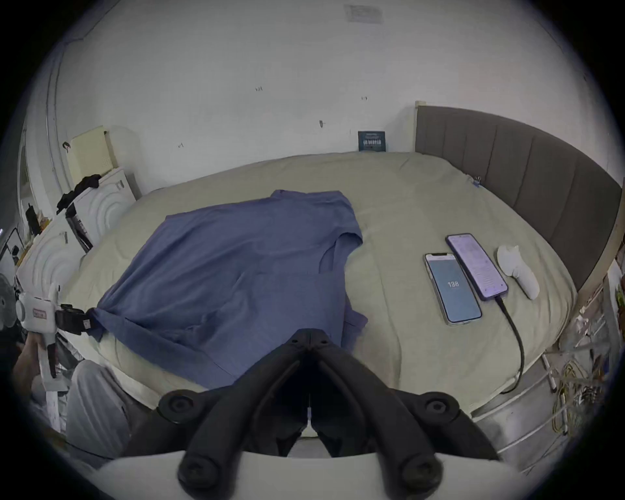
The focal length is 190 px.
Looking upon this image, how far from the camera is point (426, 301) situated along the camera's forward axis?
237mm

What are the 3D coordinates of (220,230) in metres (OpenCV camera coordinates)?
(-0.217, -0.046, 0.404)

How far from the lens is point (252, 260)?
32.3 cm

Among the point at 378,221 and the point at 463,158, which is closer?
the point at 378,221

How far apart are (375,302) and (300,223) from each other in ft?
0.747

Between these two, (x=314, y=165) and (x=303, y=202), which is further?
(x=314, y=165)

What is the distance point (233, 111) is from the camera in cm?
85.9

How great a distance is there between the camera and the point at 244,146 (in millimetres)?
1014

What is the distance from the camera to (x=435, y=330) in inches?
7.93

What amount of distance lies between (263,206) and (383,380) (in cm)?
44.3

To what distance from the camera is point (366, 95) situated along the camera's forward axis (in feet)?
2.666

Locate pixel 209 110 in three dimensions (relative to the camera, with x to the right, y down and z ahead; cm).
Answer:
(-65.1, -88.7, 83.1)

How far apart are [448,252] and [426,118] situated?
0.907m

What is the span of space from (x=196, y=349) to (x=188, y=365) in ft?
0.084

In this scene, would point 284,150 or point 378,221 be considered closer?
point 378,221

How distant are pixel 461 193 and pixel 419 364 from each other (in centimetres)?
51.9

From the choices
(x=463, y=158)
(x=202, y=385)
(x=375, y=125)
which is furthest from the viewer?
(x=375, y=125)

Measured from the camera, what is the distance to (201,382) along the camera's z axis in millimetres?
162

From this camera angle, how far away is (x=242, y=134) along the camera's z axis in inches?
37.79

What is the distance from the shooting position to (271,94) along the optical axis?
0.811 m

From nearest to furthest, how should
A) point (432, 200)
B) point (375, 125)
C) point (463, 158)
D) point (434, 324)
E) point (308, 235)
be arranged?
point (434, 324)
point (308, 235)
point (432, 200)
point (463, 158)
point (375, 125)

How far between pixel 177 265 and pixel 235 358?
0.823 feet

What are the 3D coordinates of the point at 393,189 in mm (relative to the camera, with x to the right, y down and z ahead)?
(241, -181, 497)
